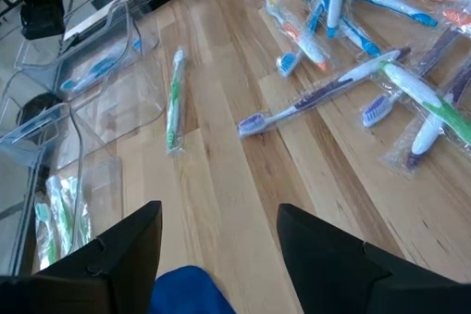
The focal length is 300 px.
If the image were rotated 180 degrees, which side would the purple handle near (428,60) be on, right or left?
left
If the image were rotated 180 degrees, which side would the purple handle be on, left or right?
left
